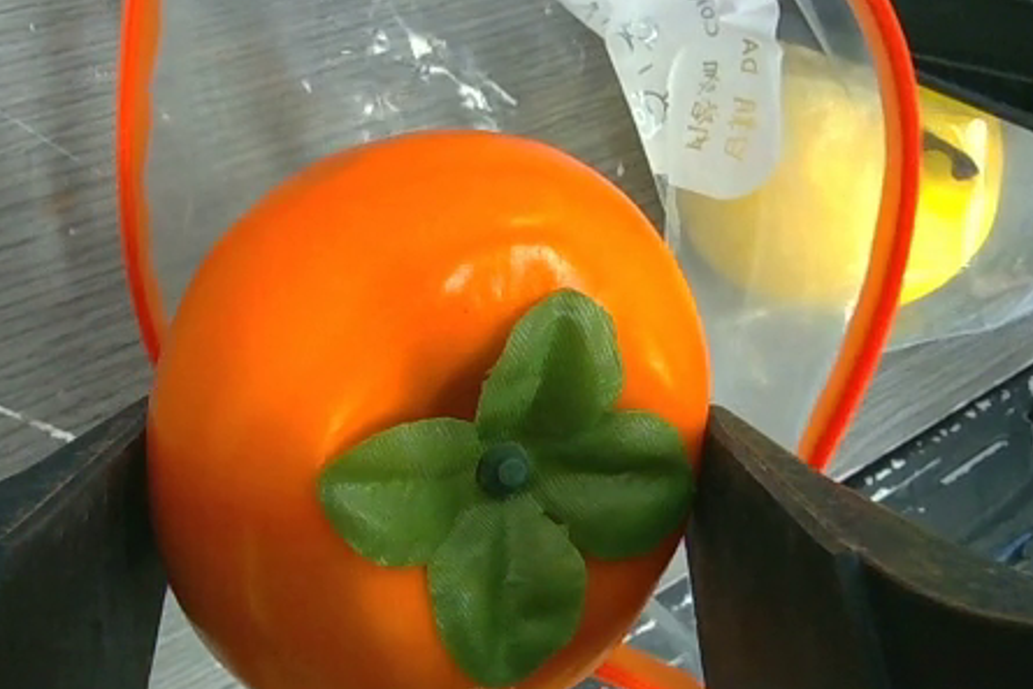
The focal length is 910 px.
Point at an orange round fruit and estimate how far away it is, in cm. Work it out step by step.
Position in the image: (428, 407)
Edge pixels: (156, 385), (691, 491)
Size in pixels = sqrt((691 - 156)**2 + (491 - 385)**2) = 545 px
Physical size ~ 7.3 cm
Distance from the camera = focal length * physical size / size in pixels = 910 * 7.3 / 545 = 12.2 cm
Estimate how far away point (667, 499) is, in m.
0.122
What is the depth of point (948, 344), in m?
0.335
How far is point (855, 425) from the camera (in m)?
0.316
